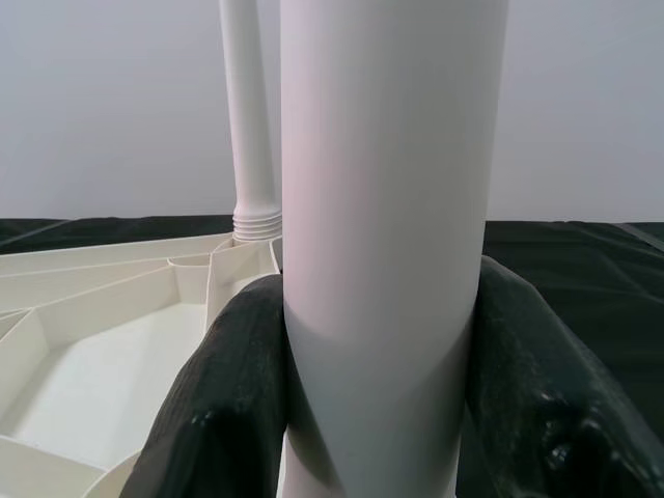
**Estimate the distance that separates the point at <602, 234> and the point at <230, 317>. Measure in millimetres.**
637 millimeters

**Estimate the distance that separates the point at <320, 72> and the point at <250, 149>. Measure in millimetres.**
296 millimeters

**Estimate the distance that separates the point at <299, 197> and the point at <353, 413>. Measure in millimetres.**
37 millimeters

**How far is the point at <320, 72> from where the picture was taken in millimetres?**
62 millimeters

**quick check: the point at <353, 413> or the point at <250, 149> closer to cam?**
The point at <353, 413>

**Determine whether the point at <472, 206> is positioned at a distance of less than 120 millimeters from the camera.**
Yes

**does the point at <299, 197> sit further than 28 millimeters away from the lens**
Yes

